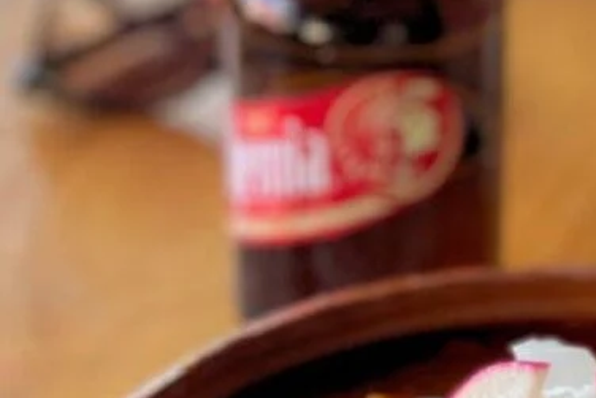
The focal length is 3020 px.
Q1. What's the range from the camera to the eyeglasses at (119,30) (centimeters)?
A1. 98.8

